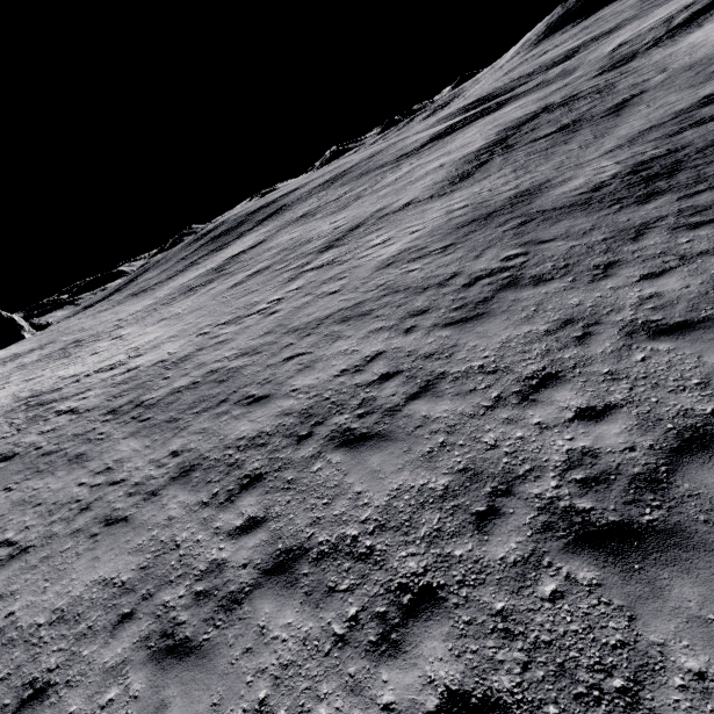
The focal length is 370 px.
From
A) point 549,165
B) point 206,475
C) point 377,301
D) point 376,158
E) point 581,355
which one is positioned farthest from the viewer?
point 376,158

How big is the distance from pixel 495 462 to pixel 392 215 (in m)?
19.7

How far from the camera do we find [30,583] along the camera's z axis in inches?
287

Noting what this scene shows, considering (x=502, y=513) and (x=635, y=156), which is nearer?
(x=502, y=513)

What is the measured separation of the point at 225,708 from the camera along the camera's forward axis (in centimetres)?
432

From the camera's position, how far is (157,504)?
26.2 feet

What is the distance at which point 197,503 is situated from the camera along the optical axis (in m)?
7.52

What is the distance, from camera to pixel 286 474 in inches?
284

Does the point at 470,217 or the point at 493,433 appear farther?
the point at 470,217

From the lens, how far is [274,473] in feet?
24.2

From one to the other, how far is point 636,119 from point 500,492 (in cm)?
2076

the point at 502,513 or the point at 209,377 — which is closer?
the point at 502,513

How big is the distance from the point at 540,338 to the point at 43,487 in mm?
13514

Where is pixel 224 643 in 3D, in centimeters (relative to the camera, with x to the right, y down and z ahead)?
(-178, 383, 495)

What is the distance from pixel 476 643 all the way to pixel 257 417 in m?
6.78

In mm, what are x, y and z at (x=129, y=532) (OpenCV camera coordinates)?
(-4658, 3580, 7526)

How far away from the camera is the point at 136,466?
9.64 metres

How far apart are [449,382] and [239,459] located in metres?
4.85

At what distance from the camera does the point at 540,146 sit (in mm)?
20448

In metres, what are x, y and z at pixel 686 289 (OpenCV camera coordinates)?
(6.09, -1.25, 6.96)

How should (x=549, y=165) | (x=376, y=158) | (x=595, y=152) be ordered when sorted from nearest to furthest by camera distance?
(x=595, y=152), (x=549, y=165), (x=376, y=158)

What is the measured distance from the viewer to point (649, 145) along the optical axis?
553 inches

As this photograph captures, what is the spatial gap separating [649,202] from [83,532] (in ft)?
53.8
